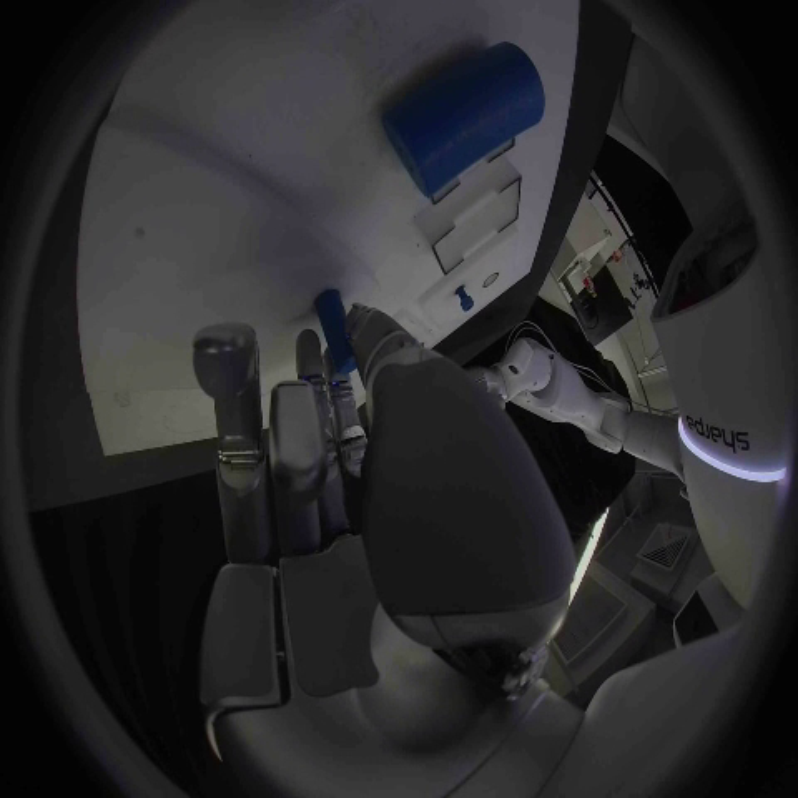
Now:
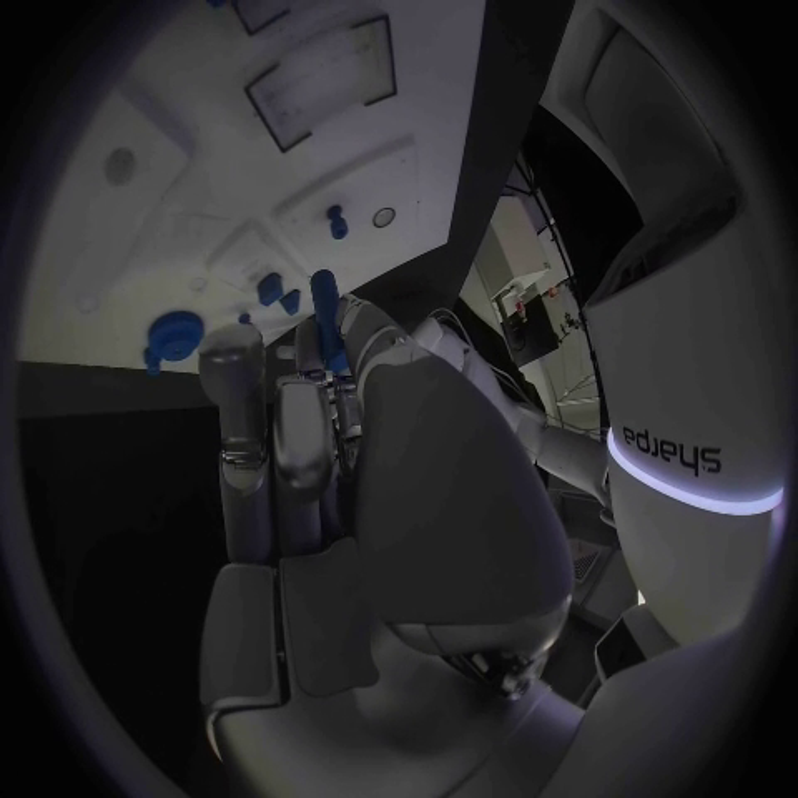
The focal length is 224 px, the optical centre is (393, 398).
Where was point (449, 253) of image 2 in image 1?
[531, 276]
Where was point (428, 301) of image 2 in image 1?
[512, 316]
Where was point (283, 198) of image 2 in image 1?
[427, 290]
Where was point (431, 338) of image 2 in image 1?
[524, 359]
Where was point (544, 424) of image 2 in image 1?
[628, 411]
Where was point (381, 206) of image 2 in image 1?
[490, 274]
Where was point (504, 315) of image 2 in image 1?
[572, 293]
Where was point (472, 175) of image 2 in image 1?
[551, 223]
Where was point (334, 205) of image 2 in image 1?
[461, 285]
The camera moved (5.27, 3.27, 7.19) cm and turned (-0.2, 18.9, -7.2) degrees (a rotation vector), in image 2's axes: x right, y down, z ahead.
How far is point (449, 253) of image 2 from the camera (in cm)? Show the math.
Match in image 1: (531, 276)
Lens distortion: too large to triangulate
Depth ~ 30.5 cm
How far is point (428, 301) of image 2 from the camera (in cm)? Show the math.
Match in image 1: (512, 316)
Lens distortion: too large to triangulate
Depth ~ 45.4 cm
